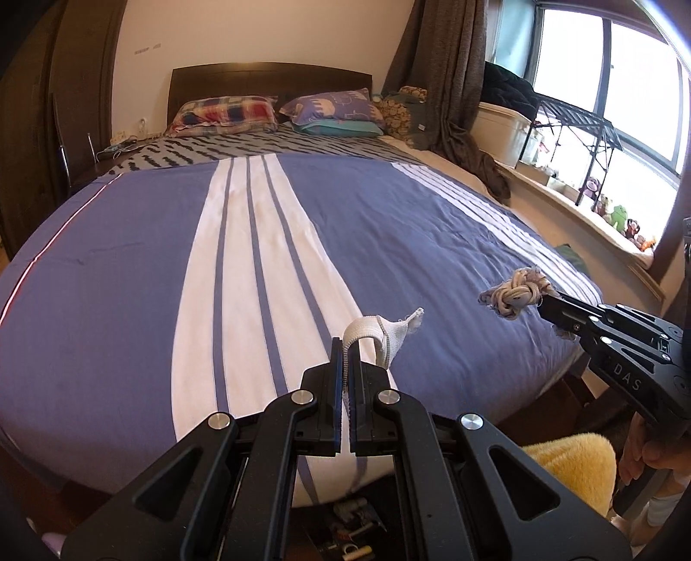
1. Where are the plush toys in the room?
They are on the ledge next to the window.
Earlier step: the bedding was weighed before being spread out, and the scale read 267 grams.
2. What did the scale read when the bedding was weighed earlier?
267 grams
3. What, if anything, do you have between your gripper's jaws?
A strip of pale, woven-looking fabric is pinched between the jaw tips.
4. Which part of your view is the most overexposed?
The window at upper right
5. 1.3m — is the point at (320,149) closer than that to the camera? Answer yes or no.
yes
